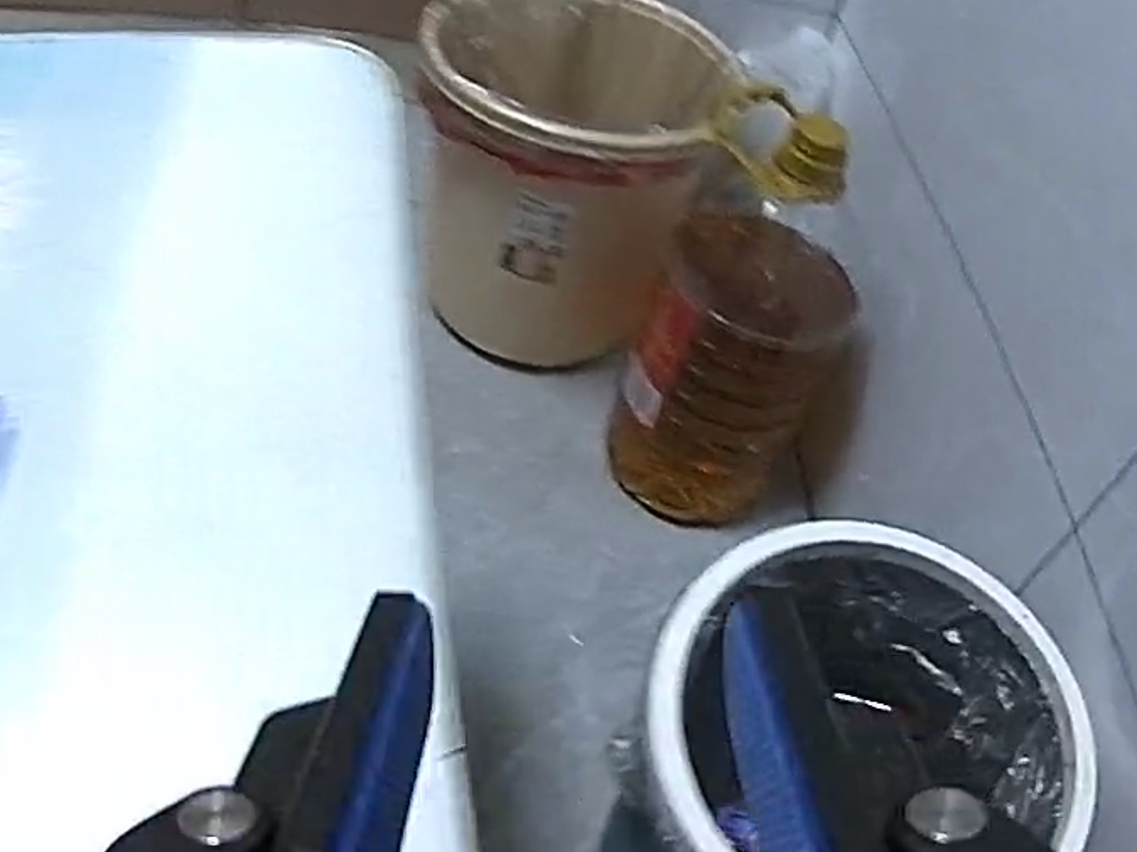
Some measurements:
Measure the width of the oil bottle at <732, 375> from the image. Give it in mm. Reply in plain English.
roughly 142 mm
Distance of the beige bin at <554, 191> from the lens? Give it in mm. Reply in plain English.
It's 775 mm away.
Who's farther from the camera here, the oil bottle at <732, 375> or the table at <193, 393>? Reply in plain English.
Farther: the oil bottle
